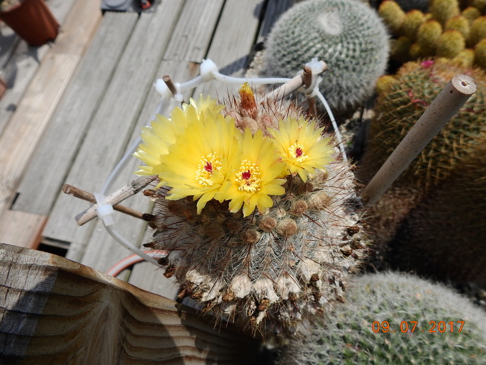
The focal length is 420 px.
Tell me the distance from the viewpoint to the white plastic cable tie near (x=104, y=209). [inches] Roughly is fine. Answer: 11
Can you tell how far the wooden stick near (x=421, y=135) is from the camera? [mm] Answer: 234
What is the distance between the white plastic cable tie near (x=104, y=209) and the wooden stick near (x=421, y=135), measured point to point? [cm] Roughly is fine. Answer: 19
